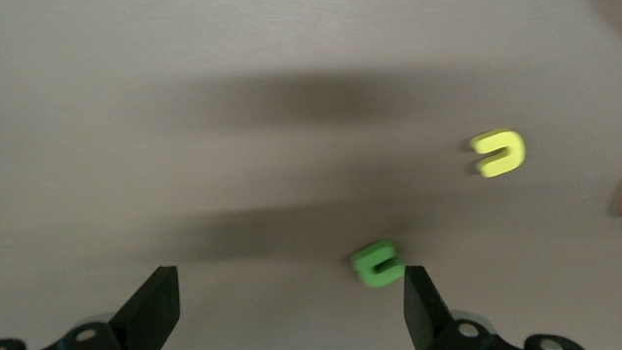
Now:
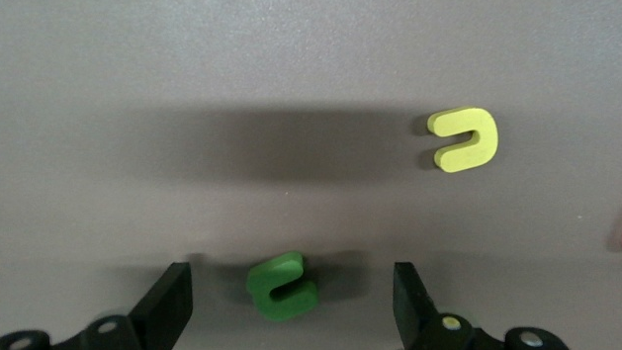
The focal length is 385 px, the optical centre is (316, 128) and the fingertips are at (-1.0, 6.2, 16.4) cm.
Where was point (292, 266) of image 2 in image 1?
[387, 250]
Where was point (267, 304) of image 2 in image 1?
[369, 276]
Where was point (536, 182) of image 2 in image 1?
[553, 175]
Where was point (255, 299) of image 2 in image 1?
[362, 273]
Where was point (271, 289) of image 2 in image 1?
[373, 266]
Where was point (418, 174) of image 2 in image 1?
[465, 179]
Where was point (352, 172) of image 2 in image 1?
[419, 182]
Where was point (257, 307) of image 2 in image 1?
[364, 279]
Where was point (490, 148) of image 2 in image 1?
[519, 158]
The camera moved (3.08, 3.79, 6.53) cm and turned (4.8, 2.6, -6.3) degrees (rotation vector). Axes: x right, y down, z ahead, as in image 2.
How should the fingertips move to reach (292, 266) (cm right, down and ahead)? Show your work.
Match in image 1: (387, 250)
Lens distortion: small
Corrected for the turn = (387, 250) rotated by (-4.8, -2.6, 6.3) degrees = (355, 292)
Shift in x = 355 − 292 = 63 px
Pixels from centre = 355 − 316 = 39 px
Depth = (focal length × move right − pixels from centre × move ahead) / shift = (385 × 3.08 − 39 × 6.53) / 63 = (1185.8 − 254.67) / 63 = 931.13 / 63 = 14.8 cm
Right of the camera = (x − centre x) × depth / focal length = (292 − 316) × 14.8 / 385 = -0.9 cm
Down from the camera = (y − centre y) × depth / focal length = (266 − 128) × 14.8 / 385 = 5.3 cm
Offset = (right, down, depth) − fingertips = (-0.9, 5.3, 14.8) − (-1.0, 6.2, 16.4) = (0.1, -0.9, -1.6) cm
If I closed now, would that point be between the fingertips? maybe
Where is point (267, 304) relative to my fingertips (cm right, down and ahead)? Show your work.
Match in image 1: (369, 276)
Lens distortion: small
Corrected for the turn = (369, 276) rotated by (-4.8, -2.6, 6.3) degrees = (334, 318)
Shift in x = 334 − 267 = 67 px
Pixels from centre = 334 − 316 = 18 px
Depth = (focal length × move right − pixels from centre × move ahead) / shift = (385 × 3.08 − 18 × 6.53) / 67 = (1185.8 − 117.54) / 67 = 1068.26 / 67 = 15.9 cm
Right of the camera = (x − centre x) × depth / focal length = (267 − 316) × 15.9 / 385 = -2.0 cm
Down from the camera = (y − centre y) × depth / focal length = (304 − 128) × 15.9 / 385 = 7.3 cm
Offset = (right, down, depth) − fingertips = (-2.0, 7.3, 15.9) − (-1.0, 6.2, 16.4) = (-1.0, 1.1, -0.5) cm
If I closed now, would that point be between the fingertips? maybe
